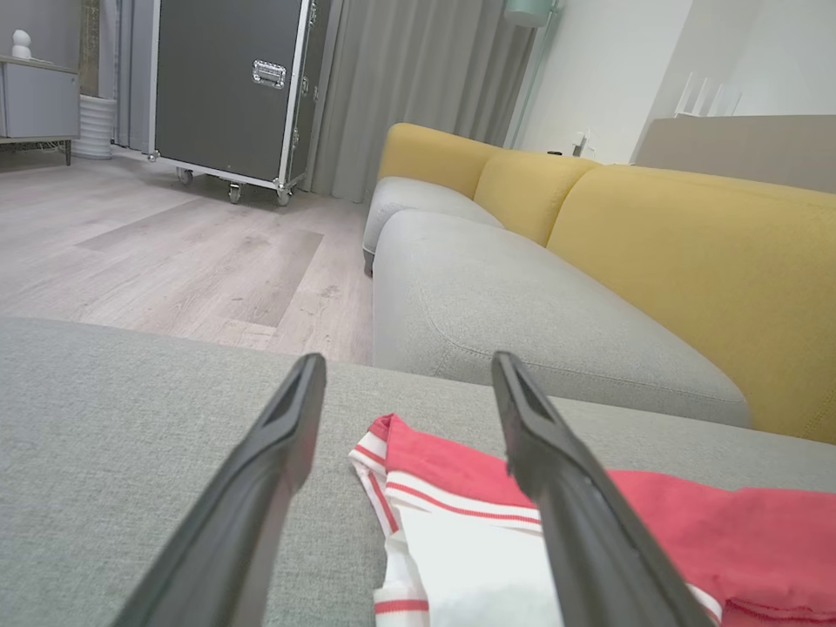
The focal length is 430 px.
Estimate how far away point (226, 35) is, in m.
2.00
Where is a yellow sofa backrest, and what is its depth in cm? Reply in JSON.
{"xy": [719, 262], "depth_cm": 81.9}
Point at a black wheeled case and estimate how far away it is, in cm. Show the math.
Location: (232, 79)
Endpoints: (156, 92), (300, 103)
Apparent span = √((300 − 156)² + (103 − 92)²) = 144 px
Actual span ≈ 71.1 cm
Distance from the camera = focal length × actual span ÷ apparent span = 430 × 71.1 ÷ 144 = 212.3 cm
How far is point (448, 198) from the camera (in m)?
2.02
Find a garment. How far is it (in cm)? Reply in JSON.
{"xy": [441, 454], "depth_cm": 22.3}
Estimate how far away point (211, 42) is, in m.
2.00
